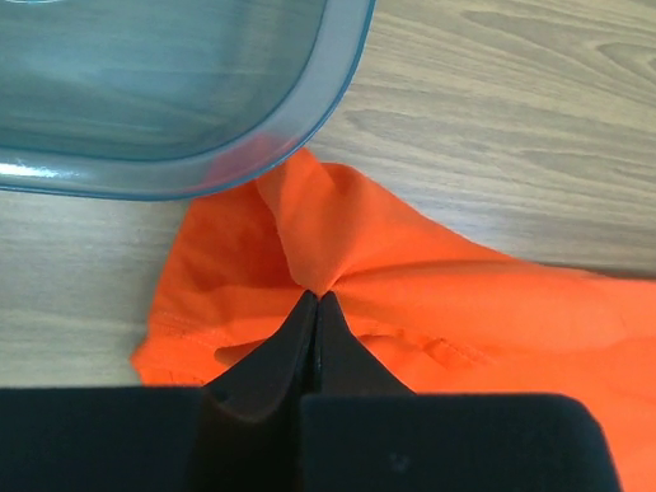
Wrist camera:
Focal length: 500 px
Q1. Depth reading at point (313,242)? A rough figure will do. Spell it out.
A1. Two hundred twelve millimetres.

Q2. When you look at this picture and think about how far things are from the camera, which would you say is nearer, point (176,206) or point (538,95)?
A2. Point (176,206).

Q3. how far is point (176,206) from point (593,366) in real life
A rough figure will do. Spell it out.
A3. Two hundred seventy-nine millimetres.

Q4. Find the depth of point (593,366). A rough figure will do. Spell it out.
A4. Three hundred twenty-two millimetres.

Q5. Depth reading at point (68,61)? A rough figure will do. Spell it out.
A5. Two hundred sixteen millimetres.

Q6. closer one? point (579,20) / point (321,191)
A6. Point (321,191).

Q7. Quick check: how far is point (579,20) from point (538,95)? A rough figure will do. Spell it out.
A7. Fifty-five millimetres.

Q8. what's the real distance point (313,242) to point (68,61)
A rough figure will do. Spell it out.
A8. One hundred thirty-two millimetres.

